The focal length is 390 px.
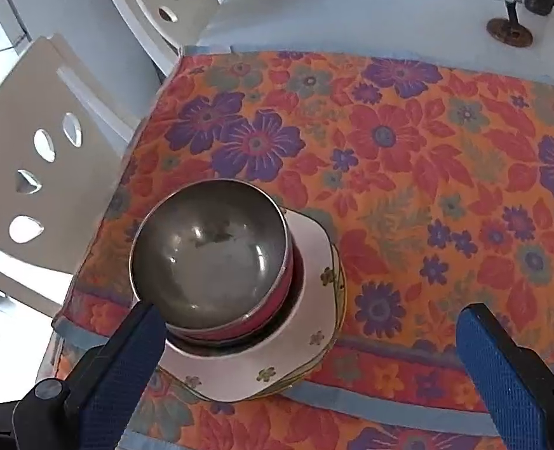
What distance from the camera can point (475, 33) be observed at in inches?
22.54

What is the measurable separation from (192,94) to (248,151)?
15.5 centimetres

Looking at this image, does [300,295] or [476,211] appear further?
[476,211]

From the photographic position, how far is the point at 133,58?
1334 mm

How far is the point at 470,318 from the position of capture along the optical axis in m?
0.101

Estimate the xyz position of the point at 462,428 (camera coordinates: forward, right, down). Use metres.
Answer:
(0.284, 0.159, 0.183)

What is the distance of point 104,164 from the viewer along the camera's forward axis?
23.19 inches

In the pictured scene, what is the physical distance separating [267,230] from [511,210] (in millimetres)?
288

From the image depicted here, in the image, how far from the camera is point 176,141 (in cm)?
50.2

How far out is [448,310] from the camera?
1.124 ft

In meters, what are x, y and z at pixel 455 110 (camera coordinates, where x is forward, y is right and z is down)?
(0.467, 0.238, -0.152)

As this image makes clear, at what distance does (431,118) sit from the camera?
466 millimetres

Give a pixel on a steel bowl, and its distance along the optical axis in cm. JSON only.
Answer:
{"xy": [207, 256], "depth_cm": 29.9}

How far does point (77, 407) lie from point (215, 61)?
600 mm

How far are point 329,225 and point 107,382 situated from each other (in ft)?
1.127

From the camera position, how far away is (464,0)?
63.8 centimetres

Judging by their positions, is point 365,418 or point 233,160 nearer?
point 365,418

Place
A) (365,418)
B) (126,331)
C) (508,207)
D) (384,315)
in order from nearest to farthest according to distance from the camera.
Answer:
(126,331), (365,418), (384,315), (508,207)
